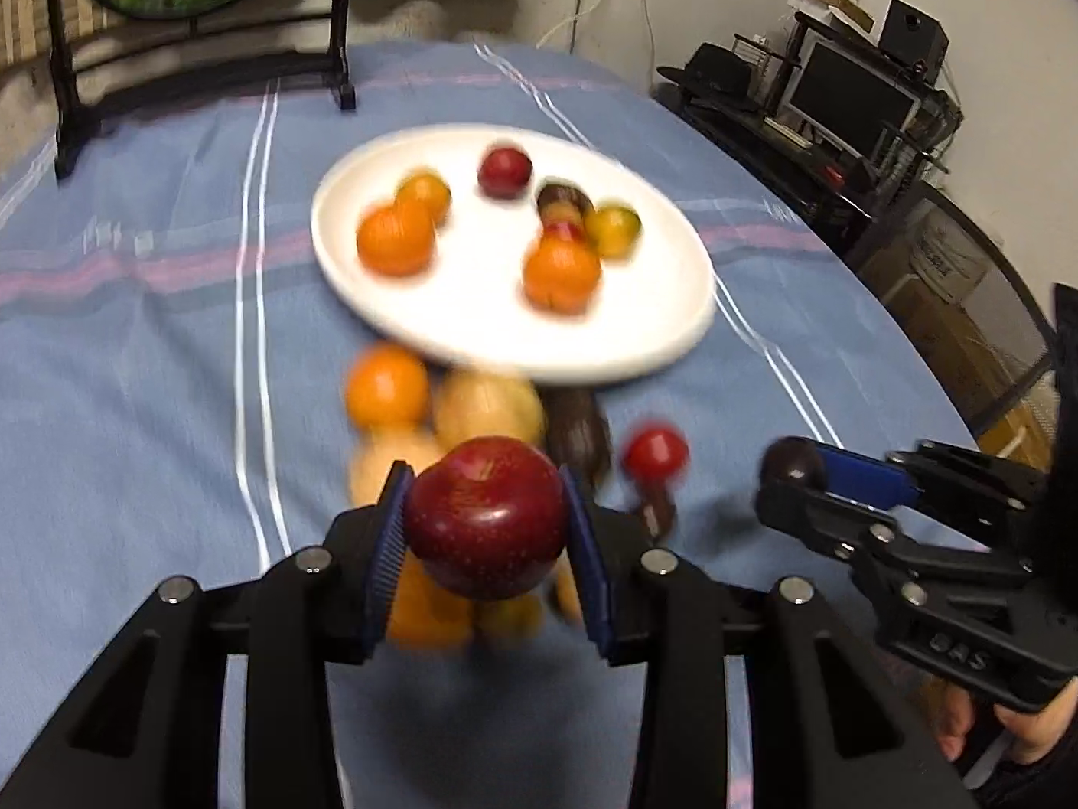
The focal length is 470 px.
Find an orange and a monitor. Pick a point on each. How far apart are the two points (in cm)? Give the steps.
Orange: at (389, 382), depth ≈ 19.1 cm
Monitor: at (838, 92), depth ≈ 97.0 cm
Offset in the image plane ≈ 140.3 cm
Depth offset = 97.0 − 19.1 = 77.9 cm
Straight-line distance = √(offset in the image plane² + depth offset²) = √(140.3² + 77.9²) = 160.5 cm
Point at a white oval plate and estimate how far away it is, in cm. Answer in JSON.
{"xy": [465, 310], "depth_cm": 26.0}
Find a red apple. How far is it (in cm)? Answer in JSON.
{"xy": [486, 513], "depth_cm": 9.9}
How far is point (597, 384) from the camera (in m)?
0.237
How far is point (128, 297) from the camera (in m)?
0.220
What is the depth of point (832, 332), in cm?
30.1
